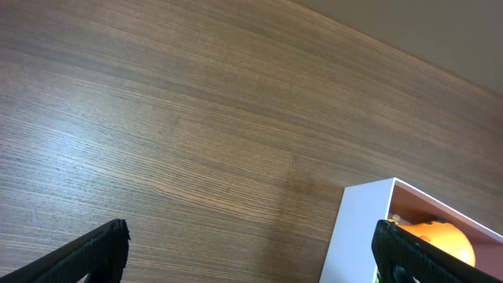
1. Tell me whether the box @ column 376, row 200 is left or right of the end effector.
right
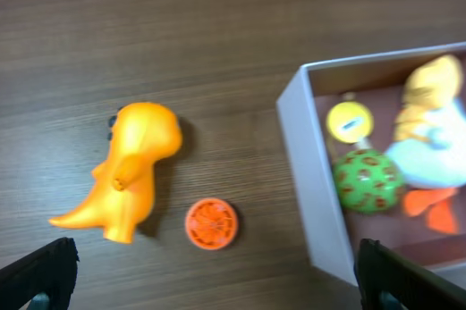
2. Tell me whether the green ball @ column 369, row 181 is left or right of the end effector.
right
